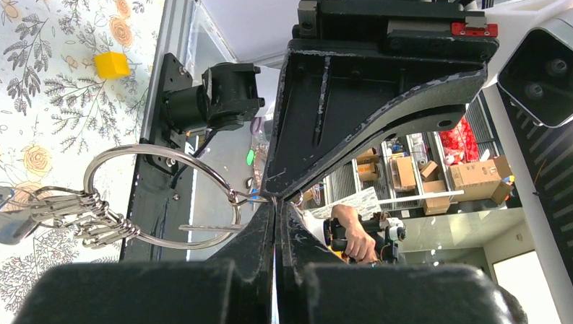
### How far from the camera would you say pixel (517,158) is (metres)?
From the viewpoint of this photo, pixel (517,158) is 3.629 m away.

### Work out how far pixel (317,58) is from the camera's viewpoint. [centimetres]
The camera sees pixel (317,58) at a depth of 16.5 cm.

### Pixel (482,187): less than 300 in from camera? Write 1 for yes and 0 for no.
1

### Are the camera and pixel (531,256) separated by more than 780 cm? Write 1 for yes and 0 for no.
0

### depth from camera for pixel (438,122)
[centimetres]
Measured from the camera, pixel (438,122) is 18.1 cm away.

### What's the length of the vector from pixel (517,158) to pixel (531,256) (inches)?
distance from pixel (517,158) to pixel (531,256) is roughly 44.5 in

